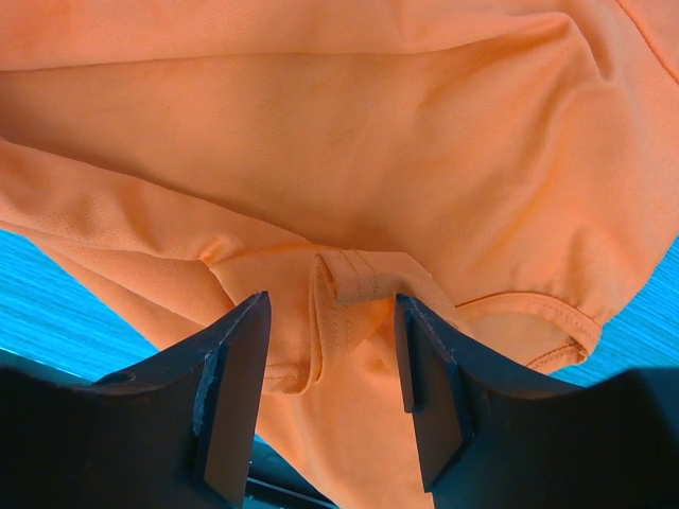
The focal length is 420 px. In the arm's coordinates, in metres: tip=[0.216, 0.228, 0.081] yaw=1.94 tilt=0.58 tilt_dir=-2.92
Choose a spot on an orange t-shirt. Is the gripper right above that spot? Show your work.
Orange t-shirt: pixel (470, 156)
Spot straight below the gripper: (330, 287)
Gap right in the picture ≈ 0.070 m
Gap up in the picture ≈ 0.048 m
Picture right, in the arm's axes = (cos(yaw), sin(yaw)) = (cos(1.94), sin(1.94)) = (-0.361, 0.933)
Picture up, in the arm's axes = (-sin(yaw), cos(yaw)) = (-0.933, -0.361)
Move = gap right * picture right + gap up * picture up = 0.070 * (-0.361, 0.933) + 0.048 * (-0.933, -0.361) = (-0.070, 0.048) m
Goal = tip + move = (0.216, 0.228) + (-0.070, 0.048) = (0.146, 0.276) m
Length of the move = sqrt((-0.070)^2 + 0.048^2) = 0.085 m
Lined up (within 0.02 m)? 0.085 >= 0.02, so no
